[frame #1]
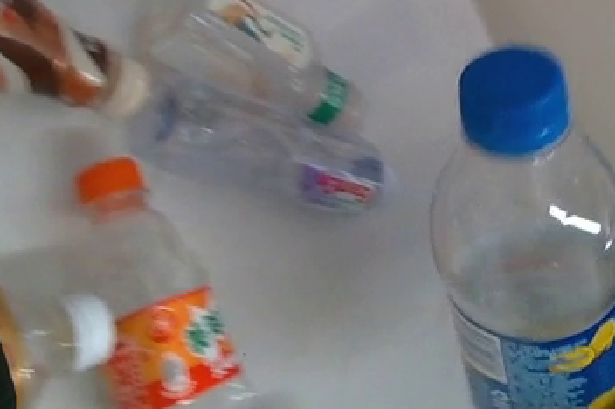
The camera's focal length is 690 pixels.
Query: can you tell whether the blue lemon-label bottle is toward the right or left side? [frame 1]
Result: right
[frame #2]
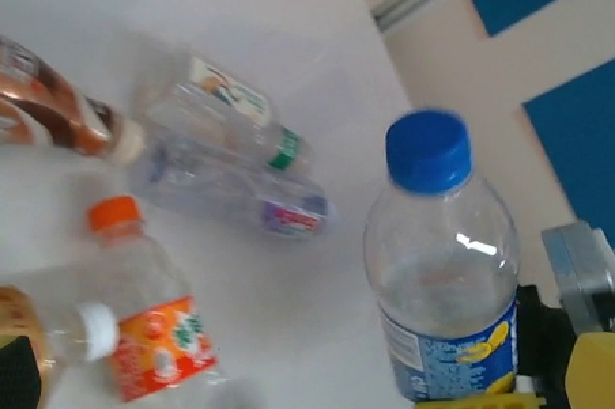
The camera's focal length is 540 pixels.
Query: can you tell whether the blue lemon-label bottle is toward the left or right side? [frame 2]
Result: right
